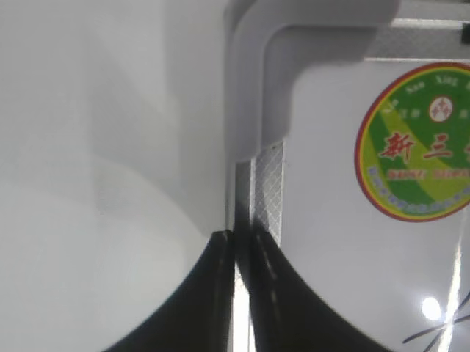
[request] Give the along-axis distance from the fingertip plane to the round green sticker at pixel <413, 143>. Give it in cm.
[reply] 1.7 cm.
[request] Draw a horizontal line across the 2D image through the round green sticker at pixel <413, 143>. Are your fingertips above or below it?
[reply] Below.
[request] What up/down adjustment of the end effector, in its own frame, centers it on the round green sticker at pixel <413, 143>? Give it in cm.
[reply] Up: 3.9 cm.
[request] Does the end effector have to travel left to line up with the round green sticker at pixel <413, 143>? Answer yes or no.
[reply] no
